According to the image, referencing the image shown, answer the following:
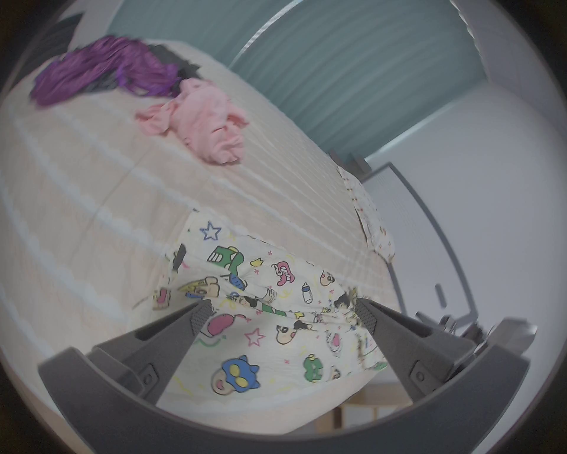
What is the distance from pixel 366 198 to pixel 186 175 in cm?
104.9

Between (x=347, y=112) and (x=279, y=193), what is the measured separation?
145.4 centimetres

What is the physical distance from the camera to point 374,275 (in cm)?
60.9

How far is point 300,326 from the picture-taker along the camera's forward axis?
20.1 centimetres

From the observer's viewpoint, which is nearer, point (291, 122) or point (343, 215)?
point (343, 215)

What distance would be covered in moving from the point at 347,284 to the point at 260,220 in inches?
11.79

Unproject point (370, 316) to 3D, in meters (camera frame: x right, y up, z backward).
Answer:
(0.051, -0.052, -0.074)

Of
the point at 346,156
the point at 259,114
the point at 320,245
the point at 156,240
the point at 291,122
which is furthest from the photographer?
the point at 346,156

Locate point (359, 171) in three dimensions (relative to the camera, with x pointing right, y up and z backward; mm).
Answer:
(829, 594, -1494)

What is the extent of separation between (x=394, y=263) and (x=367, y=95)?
58.28 inches

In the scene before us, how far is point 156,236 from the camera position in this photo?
143mm

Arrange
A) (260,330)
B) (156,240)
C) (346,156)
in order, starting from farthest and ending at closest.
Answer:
(346,156) > (260,330) > (156,240)

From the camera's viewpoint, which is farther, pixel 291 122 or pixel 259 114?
pixel 291 122

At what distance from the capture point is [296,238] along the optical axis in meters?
0.323

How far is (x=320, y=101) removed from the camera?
1123mm

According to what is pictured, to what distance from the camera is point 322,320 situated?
9.93 inches

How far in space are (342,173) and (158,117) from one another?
3.821 feet

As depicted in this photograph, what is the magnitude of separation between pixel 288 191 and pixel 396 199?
116.2 cm

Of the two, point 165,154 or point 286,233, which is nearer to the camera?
point 165,154

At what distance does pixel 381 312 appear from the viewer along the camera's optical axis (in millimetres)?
66

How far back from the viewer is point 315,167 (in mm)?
748

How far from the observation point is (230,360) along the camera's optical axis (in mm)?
120

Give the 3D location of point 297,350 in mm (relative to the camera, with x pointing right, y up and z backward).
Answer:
(21, -175, -179)
